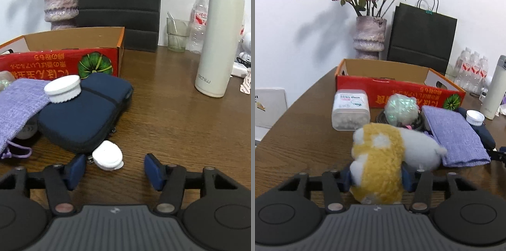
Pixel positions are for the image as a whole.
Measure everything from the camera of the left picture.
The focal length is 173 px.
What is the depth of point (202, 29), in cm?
45.2
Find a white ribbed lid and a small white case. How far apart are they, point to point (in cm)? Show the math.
White ribbed lid: at (63, 88), depth: about 17.7 cm
Small white case: at (108, 158), depth: about 16.0 cm
Offset across the image: about 8.5 cm
Depth offset = 17.7 - 16.0 = 1.7 cm
Distance = sqrt(offset across the image^2 + depth offset^2) = sqrt(8.5^2 + 1.7^2) = 8.7 cm
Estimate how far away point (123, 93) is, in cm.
21.3
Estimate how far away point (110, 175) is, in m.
0.16
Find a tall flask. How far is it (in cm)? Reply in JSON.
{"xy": [219, 37], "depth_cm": 21.5}
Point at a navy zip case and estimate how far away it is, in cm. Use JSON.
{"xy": [85, 116], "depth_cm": 17.3}
